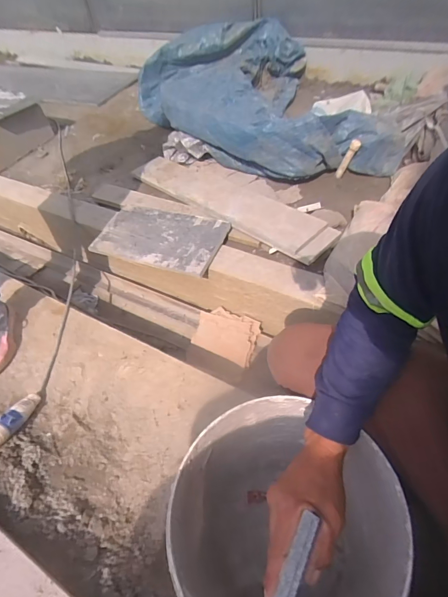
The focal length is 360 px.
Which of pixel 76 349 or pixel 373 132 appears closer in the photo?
pixel 76 349

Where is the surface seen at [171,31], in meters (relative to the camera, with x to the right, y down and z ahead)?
(-0.333, -1.708, 2.254)

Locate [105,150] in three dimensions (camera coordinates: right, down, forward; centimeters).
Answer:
(-55.8, -69.7, 166.7)

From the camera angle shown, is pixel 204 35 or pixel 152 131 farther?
pixel 204 35

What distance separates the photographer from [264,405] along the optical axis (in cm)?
56.2

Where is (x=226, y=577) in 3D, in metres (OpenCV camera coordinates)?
(0.004, 0.509, 0.663)

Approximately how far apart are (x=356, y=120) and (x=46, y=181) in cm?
133.6

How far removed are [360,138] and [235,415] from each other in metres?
1.155

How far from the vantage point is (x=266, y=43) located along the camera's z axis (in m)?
2.066

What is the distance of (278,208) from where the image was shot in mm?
1222

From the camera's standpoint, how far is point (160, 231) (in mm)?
1219

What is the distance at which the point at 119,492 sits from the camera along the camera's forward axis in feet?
2.535

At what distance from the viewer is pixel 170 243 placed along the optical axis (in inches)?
46.43

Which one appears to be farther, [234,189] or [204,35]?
[204,35]

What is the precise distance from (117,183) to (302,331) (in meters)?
1.254

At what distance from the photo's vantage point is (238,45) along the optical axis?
211.7 cm

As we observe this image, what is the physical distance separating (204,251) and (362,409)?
774 mm

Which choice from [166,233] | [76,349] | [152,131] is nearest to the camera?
[76,349]

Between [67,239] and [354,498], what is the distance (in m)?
1.365

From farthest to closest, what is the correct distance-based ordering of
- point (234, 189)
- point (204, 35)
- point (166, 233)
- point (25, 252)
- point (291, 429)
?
point (204, 35)
point (25, 252)
point (234, 189)
point (166, 233)
point (291, 429)

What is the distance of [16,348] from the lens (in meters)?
1.035

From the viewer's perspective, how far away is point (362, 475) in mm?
566

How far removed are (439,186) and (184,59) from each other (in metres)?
2.214
